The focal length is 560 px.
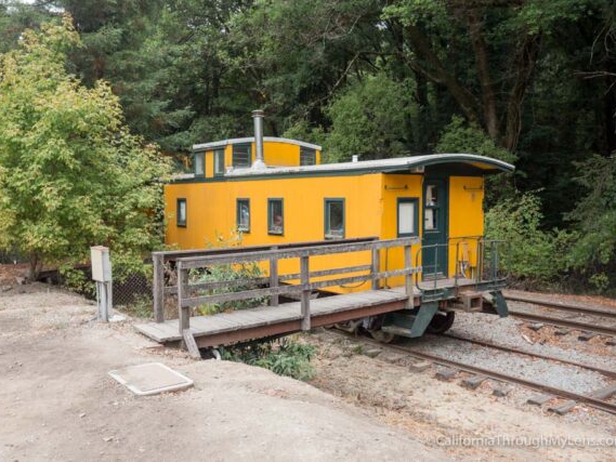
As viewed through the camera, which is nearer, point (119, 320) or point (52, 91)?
point (119, 320)

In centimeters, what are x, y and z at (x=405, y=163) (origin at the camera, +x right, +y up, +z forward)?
(169, 117, 976)

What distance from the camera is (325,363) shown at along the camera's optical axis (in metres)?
9.68

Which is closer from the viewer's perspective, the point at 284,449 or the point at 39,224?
the point at 284,449

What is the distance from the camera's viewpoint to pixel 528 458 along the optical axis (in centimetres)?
635

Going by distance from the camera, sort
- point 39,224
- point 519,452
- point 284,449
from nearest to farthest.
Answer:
point 284,449
point 519,452
point 39,224

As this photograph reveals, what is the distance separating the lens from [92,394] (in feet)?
17.8

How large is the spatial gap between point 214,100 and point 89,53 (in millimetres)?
11712

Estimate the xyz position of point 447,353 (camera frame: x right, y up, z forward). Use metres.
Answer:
(2.55, -2.23, 10.26)

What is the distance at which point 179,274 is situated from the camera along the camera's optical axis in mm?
6990

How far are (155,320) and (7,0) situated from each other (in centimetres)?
1822

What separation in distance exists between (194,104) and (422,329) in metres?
24.0

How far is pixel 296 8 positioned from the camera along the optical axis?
66.8ft

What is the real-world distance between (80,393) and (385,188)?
6467mm

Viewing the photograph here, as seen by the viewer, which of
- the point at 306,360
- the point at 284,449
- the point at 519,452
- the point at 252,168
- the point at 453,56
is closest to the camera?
the point at 284,449

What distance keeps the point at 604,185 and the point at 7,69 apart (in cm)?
1485

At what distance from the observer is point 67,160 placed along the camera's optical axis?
11.3m

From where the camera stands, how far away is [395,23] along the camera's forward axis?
23.2 m

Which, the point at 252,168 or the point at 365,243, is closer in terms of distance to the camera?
the point at 365,243

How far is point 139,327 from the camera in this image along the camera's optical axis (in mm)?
7541

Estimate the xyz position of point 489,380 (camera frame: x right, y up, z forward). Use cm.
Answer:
(283, -232, 876)

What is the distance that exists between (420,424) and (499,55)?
19.7 meters

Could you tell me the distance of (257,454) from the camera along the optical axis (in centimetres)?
422
